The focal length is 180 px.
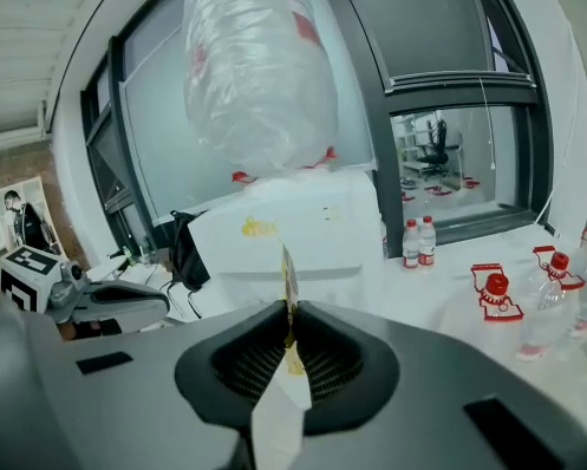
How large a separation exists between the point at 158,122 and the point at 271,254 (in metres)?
1.417

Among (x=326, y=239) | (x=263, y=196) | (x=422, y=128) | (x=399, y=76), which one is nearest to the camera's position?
(x=326, y=239)

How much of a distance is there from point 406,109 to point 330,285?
76.1 cm

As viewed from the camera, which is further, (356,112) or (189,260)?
(189,260)

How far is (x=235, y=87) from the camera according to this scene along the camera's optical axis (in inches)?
6.76

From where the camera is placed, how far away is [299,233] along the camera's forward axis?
233mm

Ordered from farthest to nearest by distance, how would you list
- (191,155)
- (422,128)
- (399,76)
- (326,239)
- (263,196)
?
(191,155), (422,128), (399,76), (263,196), (326,239)

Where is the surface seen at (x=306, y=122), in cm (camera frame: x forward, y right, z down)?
(20.7, 1.8, -14.8)

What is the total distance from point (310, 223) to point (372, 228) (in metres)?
0.077

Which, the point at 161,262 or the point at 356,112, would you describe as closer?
the point at 356,112

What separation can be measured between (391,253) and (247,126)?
836 millimetres

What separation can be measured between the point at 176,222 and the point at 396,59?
1463 millimetres

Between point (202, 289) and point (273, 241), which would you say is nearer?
point (273, 241)

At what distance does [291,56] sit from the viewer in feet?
0.556

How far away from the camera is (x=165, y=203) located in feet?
4.069

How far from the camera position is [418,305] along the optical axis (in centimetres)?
55.3

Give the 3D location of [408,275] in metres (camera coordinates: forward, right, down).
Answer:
(0.679, 0.480, 0.181)

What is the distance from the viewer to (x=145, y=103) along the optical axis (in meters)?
0.898

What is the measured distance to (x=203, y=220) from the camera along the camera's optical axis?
27.9cm

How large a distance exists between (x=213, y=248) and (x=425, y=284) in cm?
74.9

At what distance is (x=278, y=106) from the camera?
0.183 metres

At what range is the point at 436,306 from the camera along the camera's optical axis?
52.0 cm

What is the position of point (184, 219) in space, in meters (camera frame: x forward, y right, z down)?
(0.967, -0.651, -0.083)
